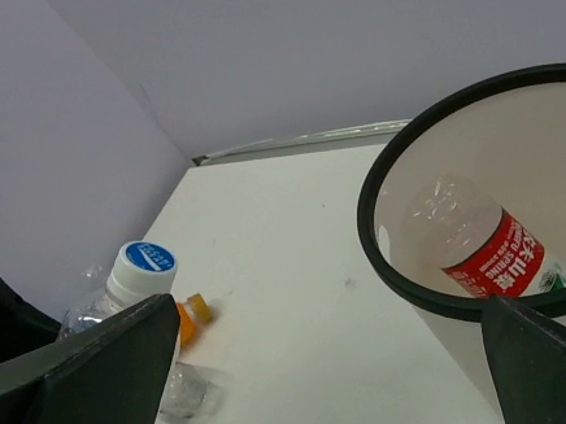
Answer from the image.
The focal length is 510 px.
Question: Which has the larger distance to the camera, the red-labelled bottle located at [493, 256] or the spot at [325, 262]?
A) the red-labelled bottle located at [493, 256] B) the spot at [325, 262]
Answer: B) the spot at [325, 262]

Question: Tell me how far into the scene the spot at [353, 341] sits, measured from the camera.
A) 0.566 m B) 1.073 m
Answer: A) 0.566 m

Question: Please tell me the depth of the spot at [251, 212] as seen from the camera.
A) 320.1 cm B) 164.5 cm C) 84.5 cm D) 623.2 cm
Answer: C) 84.5 cm

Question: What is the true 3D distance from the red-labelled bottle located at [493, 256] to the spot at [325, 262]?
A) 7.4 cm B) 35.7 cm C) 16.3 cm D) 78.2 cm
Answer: B) 35.7 cm

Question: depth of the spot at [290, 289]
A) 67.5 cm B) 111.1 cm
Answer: A) 67.5 cm

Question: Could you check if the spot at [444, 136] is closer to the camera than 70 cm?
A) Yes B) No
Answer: A) Yes

